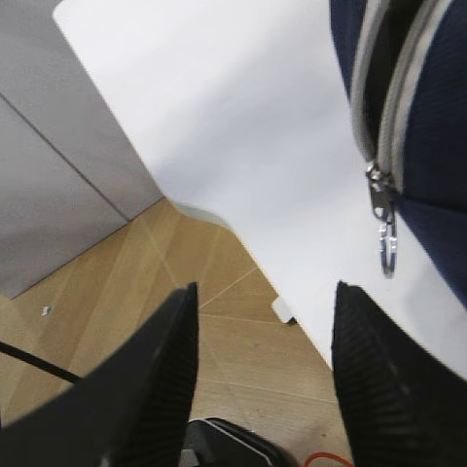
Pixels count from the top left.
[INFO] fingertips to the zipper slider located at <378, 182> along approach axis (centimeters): 5.1
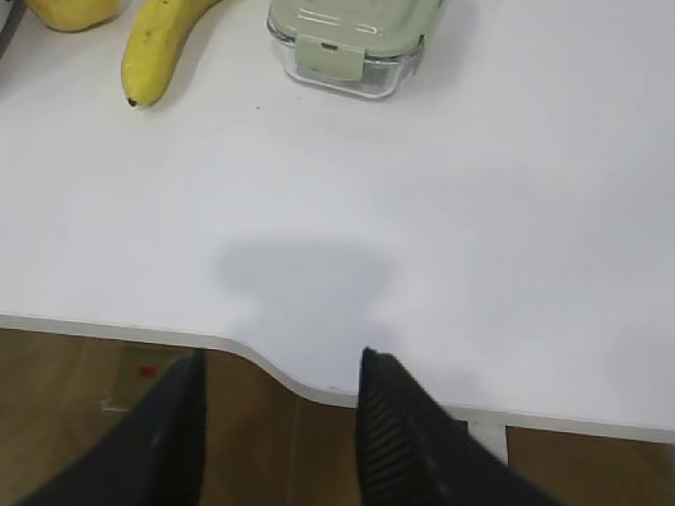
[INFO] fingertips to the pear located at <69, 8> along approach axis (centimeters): 39.8
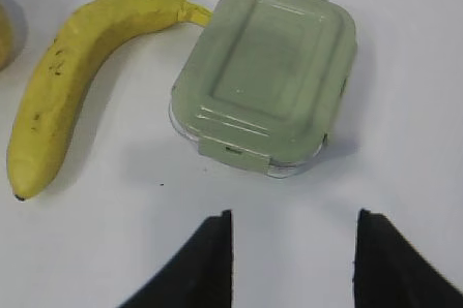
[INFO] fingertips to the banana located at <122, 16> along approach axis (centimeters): 28.3
